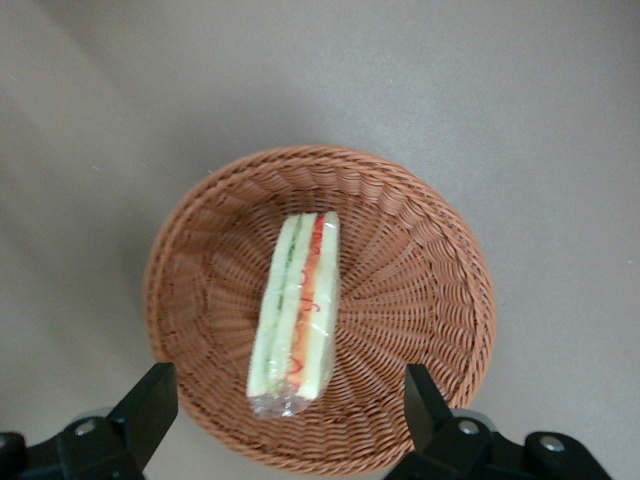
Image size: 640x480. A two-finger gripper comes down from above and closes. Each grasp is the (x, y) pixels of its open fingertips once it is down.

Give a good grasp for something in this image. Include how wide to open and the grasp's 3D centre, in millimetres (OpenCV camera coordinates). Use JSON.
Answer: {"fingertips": [[248, 331], [339, 346]], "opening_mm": 66, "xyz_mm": [-21, 67, 277]}

